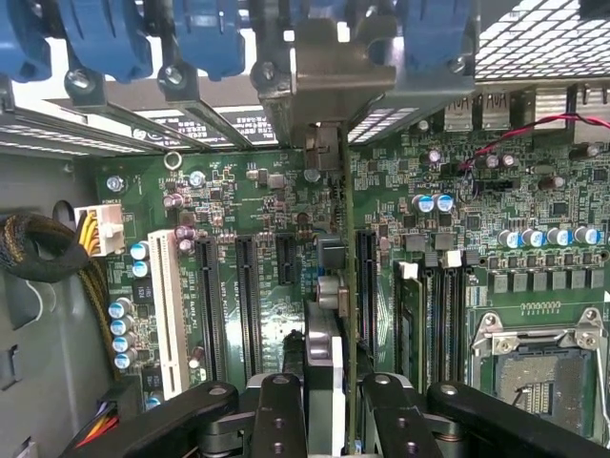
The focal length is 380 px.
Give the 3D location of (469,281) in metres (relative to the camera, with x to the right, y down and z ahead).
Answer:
(0.088, 0.026, 0.199)

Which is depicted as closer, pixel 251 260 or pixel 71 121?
pixel 71 121

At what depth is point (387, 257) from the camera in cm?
19.6

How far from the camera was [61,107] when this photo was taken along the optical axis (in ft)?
0.303

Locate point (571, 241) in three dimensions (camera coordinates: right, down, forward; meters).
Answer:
(0.139, 0.004, 0.193)

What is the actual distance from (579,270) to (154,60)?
222 millimetres

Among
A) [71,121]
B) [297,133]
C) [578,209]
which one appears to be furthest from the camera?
[578,209]

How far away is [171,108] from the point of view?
0.096 m

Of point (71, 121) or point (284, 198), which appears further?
point (284, 198)

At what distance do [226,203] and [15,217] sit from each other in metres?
0.087

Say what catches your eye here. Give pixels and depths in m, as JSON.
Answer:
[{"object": "blue latches", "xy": [201, 39], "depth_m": 0.067}, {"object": "gpu", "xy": [329, 366], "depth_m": 0.116}, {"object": "motherboard", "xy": [258, 191], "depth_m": 0.191}]

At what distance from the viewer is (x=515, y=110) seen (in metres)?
0.173

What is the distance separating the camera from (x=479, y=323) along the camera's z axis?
7.92 inches

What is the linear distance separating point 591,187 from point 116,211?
24.3 centimetres

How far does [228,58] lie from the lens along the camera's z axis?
0.233 ft

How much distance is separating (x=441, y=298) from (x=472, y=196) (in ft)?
0.182

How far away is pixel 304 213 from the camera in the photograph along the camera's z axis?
19.3 centimetres

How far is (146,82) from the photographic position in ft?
0.262
